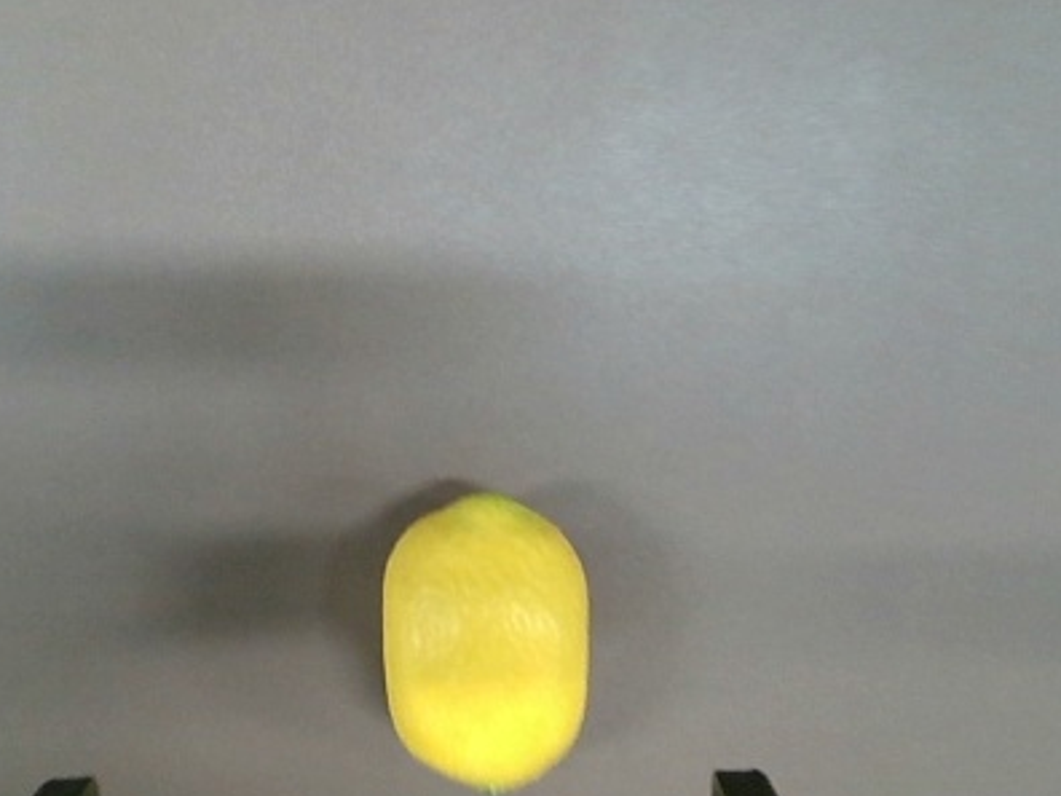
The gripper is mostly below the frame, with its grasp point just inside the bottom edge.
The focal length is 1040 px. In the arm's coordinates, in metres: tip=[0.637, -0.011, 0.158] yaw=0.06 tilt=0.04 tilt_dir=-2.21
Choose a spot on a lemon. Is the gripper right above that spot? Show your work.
Lemon: pixel (486, 593)
Spot straight below the gripper: (442, 577)
Offset right in the picture ~ 0.012 m
Offset up in the picture ~ -0.004 m
Picture right, in the arm's axes = (cos(yaw), sin(yaw)) = (cos(0.06), sin(0.06)) = (0.998, 0.060)
Picture up, in the arm's axes = (-sin(yaw), cos(yaw)) = (-0.060, 0.998)
Move = offset right * picture right + offset up * picture up = 0.012 * (0.998, 0.060) + (-0.004) * (-0.060, 0.998) = (0.012, -0.003) m
Target = tip + move = (0.637, -0.011) + (0.012, -0.003) = (0.649, -0.014) m
Distance to move = sqrt(0.012**2 + (-0.003)**2) = 0.012 m
Lined up (within 0.02 m)? 0.012 < 0.02, so yes
